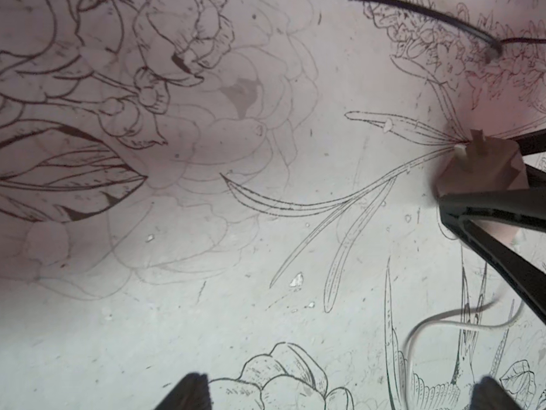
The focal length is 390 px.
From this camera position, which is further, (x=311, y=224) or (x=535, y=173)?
(x=535, y=173)

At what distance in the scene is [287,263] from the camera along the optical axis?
0.166m

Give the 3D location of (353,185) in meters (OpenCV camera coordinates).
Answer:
(0.036, -0.008, 0.170)

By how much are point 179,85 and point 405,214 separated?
11.7 centimetres

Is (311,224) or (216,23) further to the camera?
(311,224)

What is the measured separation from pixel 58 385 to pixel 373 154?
0.135 m

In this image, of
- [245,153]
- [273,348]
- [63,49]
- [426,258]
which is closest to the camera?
[63,49]

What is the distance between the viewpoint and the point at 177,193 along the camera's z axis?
140 millimetres

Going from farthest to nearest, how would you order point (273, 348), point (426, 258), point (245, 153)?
point (426, 258) > point (273, 348) > point (245, 153)

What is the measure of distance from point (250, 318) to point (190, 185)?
57mm

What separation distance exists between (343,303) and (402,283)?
3.7 cm

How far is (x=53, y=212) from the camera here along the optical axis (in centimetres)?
12.8

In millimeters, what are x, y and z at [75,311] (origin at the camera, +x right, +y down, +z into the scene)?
(-59, 30, 138)

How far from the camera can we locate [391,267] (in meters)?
0.193

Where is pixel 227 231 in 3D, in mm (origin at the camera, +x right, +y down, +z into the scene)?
(-15, 9, 151)

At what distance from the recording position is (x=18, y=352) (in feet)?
0.441

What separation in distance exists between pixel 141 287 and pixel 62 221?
0.103 ft

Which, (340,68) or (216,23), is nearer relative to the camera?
(216,23)

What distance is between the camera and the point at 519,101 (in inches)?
8.10

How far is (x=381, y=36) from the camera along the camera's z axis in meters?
0.157

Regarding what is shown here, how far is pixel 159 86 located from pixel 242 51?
1.16 inches

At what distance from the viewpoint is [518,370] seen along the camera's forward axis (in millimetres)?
276

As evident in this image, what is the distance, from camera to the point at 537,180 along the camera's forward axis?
18.7cm
